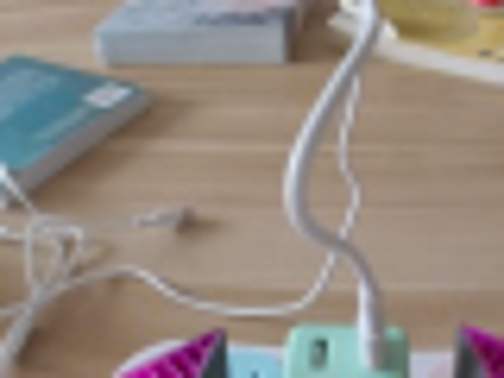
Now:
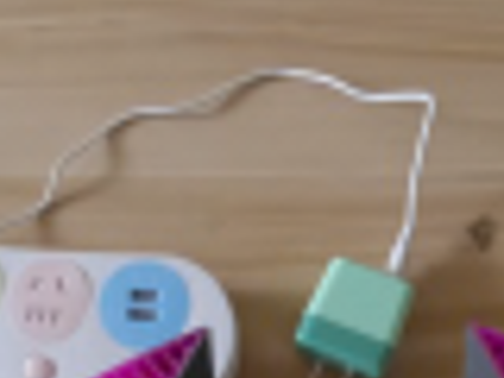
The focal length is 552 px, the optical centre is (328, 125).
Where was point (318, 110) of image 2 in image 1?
out of view
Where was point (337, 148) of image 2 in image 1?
out of view
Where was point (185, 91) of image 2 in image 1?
out of view
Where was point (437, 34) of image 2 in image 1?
out of view
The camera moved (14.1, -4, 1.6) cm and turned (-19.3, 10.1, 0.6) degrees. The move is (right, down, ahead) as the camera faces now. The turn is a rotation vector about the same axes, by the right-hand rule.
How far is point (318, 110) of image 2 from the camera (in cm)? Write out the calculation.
In image 1: out of view, so can't triangulate
Estimated depth: about 33.2 cm
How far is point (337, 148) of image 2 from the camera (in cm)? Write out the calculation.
In image 1: out of view, so can't triangulate
Estimated depth: about 31.5 cm
